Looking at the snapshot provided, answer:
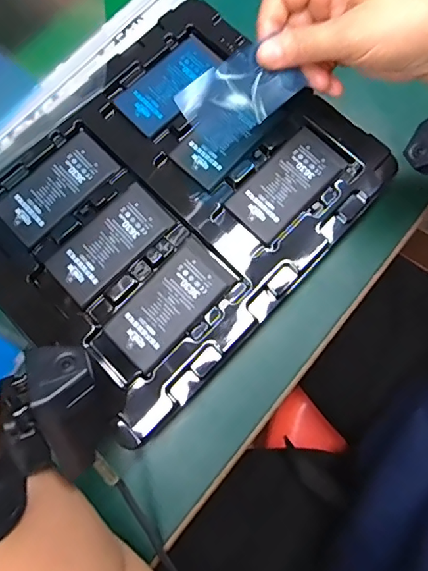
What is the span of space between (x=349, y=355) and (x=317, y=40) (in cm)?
33.9

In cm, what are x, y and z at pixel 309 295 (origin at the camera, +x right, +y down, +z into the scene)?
(7.8, 0.5, 42.6)

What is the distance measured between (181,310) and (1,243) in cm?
13.6

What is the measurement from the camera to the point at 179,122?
0.364 meters

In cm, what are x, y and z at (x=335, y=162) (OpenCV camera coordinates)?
(8.9, -9.2, 36.4)

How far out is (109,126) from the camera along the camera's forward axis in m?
0.359

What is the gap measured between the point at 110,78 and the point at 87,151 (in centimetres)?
6.4

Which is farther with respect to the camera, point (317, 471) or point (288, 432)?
point (288, 432)

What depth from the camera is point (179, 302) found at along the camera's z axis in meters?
0.345

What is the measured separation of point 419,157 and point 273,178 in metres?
0.098

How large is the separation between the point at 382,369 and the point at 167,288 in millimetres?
274

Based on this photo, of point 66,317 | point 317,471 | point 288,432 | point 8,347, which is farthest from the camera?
point 288,432

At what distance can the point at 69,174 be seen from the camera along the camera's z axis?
0.354m

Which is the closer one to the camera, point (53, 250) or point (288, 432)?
point (53, 250)

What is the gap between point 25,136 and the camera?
0.358 meters

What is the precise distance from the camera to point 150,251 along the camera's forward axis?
35.1 cm

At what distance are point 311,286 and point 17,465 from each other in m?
0.262

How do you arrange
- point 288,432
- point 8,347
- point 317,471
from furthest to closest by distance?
point 288,432
point 317,471
point 8,347

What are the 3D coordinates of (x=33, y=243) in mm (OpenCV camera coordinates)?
(-129, -31, 345)

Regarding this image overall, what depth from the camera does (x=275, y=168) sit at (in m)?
0.362

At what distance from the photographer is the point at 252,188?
35.8cm

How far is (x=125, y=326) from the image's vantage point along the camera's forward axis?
340 mm

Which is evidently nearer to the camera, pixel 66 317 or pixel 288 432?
pixel 66 317
